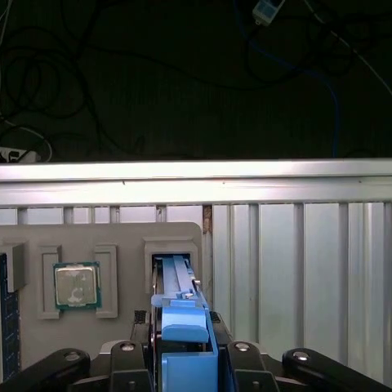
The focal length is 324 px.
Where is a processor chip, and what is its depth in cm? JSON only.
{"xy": [77, 287], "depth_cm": 25.9}
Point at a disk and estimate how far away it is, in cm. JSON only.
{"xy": [181, 323], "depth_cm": 12.7}
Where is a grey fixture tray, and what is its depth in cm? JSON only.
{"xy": [120, 237], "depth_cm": 27.1}
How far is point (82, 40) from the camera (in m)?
1.099
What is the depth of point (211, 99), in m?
1.111
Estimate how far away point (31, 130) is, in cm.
111.1
